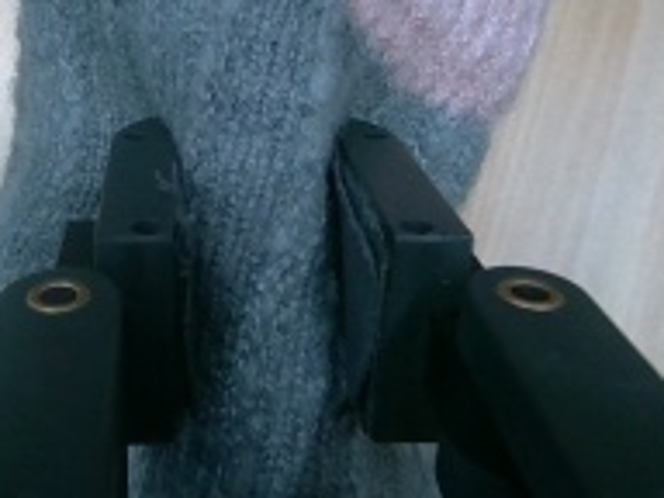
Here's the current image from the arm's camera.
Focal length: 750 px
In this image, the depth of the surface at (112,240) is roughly 8 cm.
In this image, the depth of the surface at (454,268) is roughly 8 cm.
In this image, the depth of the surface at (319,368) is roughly 10 cm.
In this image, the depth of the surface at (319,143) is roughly 10 cm.
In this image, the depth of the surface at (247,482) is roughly 9 cm.
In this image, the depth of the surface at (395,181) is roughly 9 cm.
